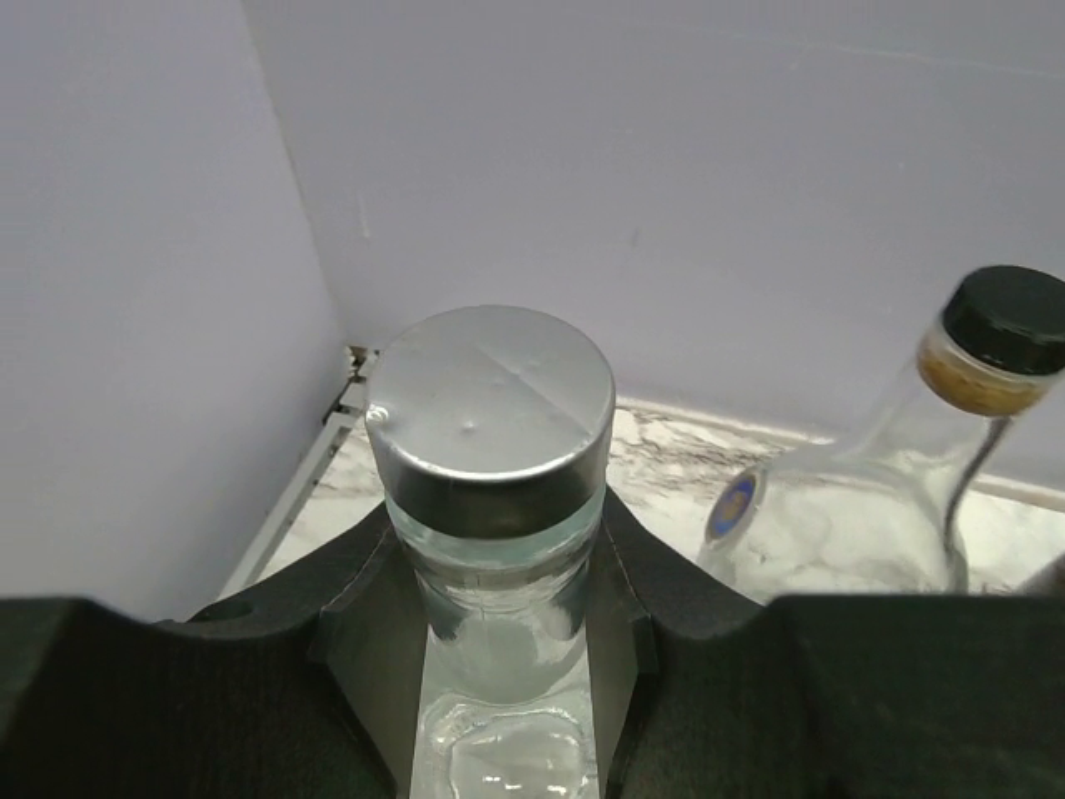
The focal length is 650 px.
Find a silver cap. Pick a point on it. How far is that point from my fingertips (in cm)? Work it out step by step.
Where the fingertips would meet: pixel (508, 490), depth ~ 14.9 cm
Silver cap: pixel (490, 411), depth ~ 9.8 cm
Ahead = object depth - fingertip depth = 9.8 - 14.9 = -5.1 cm
Right of the fingertips ~ 0.0 cm
Down from the fingertips ~ -1.8 cm
Distance = sqrt(ahead**2 + right**2 + down**2) = sqrt((-5.1)**2 + 0.0**2 + (-1.8)**2) = 5.4 cm
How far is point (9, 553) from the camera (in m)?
0.263
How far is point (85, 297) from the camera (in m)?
0.274
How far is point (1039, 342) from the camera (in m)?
0.139
